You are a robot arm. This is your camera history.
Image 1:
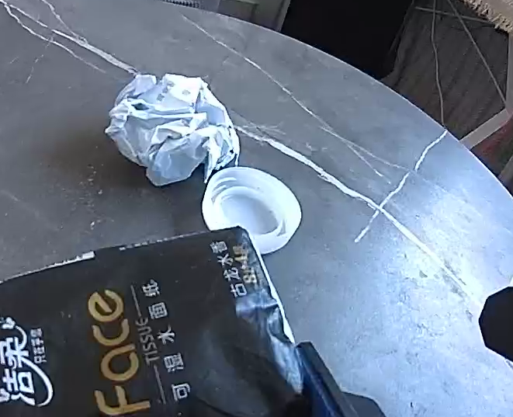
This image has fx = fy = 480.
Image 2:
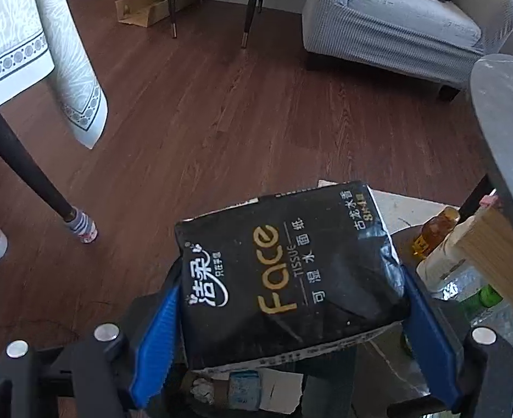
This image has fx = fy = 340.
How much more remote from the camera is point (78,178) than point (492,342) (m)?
Roughly 0.711 m.
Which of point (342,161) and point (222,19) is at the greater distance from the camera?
Point (222,19).
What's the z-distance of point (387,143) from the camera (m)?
Roughly 0.953 m.
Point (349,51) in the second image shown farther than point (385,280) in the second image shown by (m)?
Roughly 0.893 m.
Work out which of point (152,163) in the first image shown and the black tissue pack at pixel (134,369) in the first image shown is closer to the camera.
The black tissue pack at pixel (134,369) in the first image shown.
